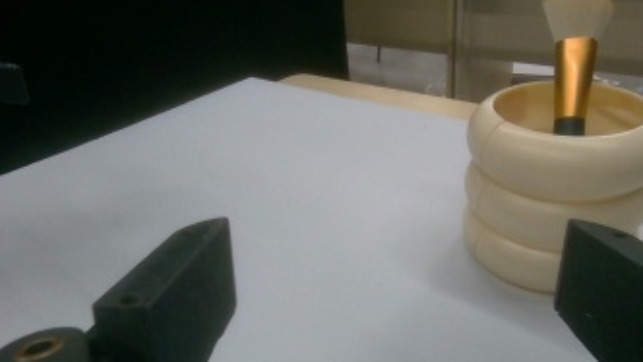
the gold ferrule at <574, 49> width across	1.8 cm
